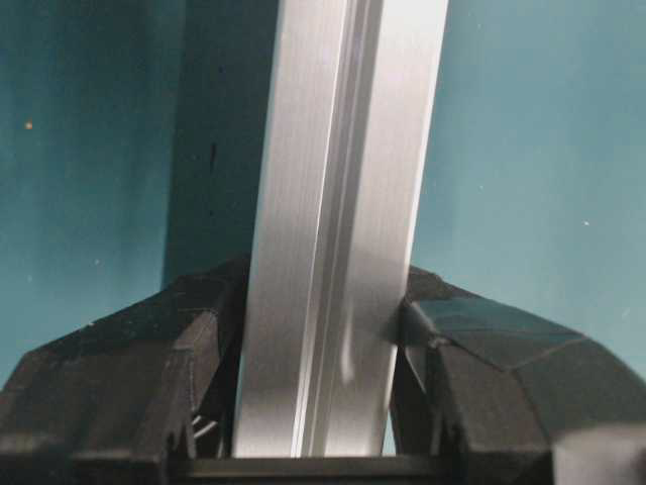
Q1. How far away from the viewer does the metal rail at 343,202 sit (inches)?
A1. Roughly 4.5 in

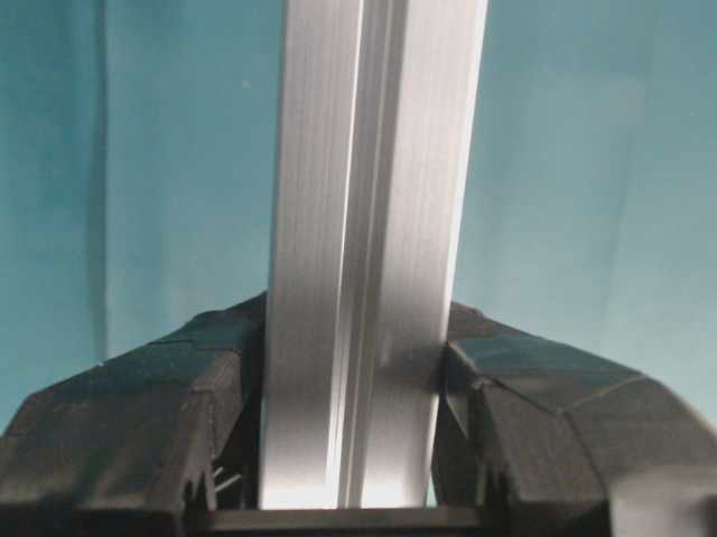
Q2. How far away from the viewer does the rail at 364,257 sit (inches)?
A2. Roughly 4.6 in

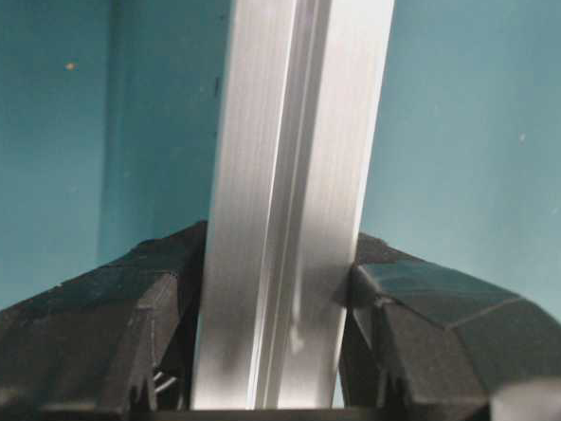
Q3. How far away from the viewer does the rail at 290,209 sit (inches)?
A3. Roughly 4.6 in

